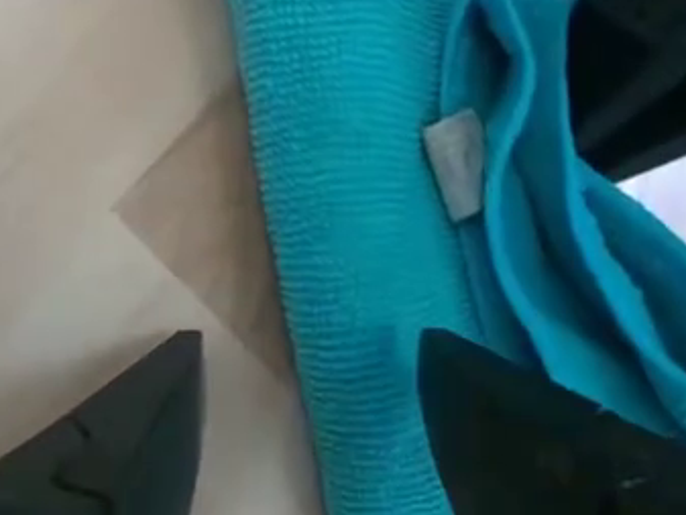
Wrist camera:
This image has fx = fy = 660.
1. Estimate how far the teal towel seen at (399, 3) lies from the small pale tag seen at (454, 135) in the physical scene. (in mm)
About 27 millimeters apart.
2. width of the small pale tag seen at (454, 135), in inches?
Maybe 0.4 inches.
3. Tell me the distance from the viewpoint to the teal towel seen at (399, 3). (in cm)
Estimated at 12.4 centimeters.
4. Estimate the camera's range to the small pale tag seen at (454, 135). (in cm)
12.8 centimeters, roughly.
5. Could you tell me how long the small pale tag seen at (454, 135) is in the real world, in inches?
It measures roughly 0.8 inches.
